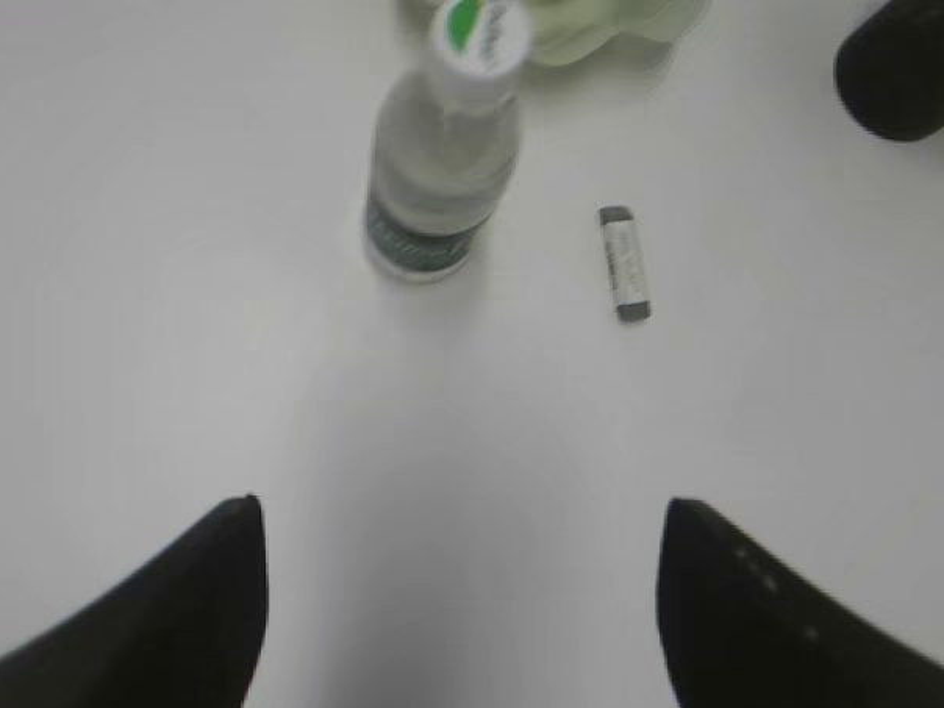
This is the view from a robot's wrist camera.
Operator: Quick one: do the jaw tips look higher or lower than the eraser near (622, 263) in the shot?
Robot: lower
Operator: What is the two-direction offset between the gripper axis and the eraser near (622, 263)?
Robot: right by 9.0 cm / down by 2.7 cm
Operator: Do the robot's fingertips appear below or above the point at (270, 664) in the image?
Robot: above
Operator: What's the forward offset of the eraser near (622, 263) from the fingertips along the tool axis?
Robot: 29.6 cm
